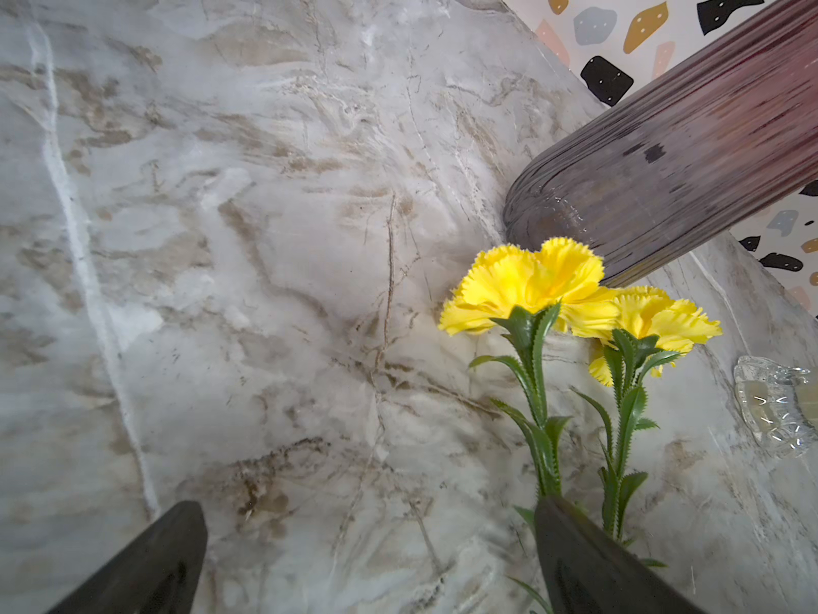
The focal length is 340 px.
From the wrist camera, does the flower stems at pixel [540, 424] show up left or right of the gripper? right
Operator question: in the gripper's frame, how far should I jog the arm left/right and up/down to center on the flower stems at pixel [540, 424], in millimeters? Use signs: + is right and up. 91, -41
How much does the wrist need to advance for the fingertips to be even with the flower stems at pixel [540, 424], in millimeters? 77
